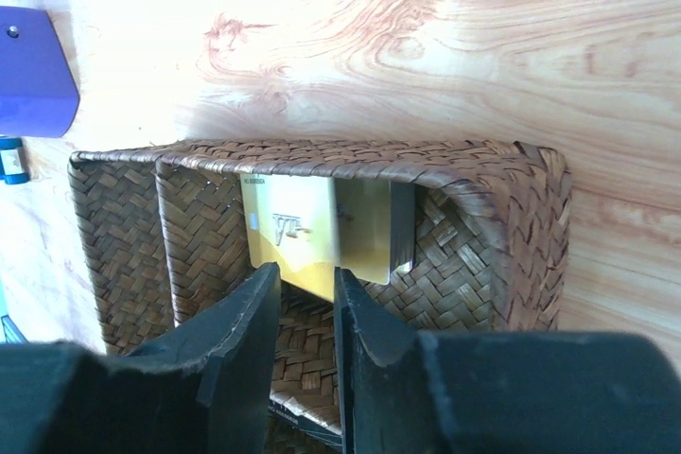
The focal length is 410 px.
The brown woven basket at pixel <193, 245> sits 20.2 cm from the camera.
The left-right offset of the brown woven basket at pixel <193, 245> with respect to the end effector is 5.8 cm left.
